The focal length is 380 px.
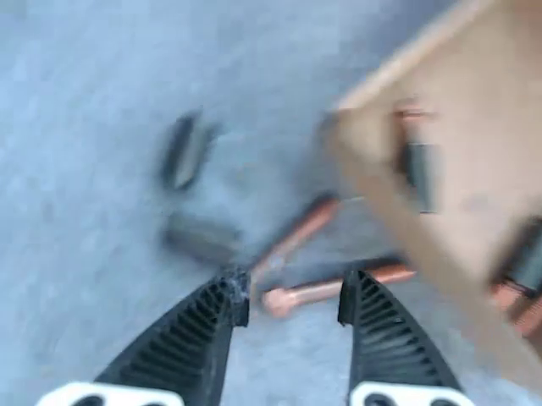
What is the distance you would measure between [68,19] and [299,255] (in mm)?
169

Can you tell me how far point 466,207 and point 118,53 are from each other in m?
0.196

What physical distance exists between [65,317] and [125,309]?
27mm

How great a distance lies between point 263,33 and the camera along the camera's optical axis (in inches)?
8.10

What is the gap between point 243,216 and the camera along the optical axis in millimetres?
190

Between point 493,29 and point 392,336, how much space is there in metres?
0.203

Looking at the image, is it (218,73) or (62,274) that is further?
(218,73)

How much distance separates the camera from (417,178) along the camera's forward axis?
7.25 inches

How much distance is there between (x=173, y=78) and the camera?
197mm

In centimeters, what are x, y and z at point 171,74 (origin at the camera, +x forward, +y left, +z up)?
(19.7, 5.6, 6.7)

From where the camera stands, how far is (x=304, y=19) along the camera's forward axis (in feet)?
0.687

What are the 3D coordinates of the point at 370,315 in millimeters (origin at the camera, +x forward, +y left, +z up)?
(97, -23, -28)

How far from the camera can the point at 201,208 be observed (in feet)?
0.620

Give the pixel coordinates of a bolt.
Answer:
(334, 290)

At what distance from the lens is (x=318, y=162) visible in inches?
7.81

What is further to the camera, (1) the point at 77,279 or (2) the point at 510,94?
(2) the point at 510,94

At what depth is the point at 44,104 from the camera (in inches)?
7.40
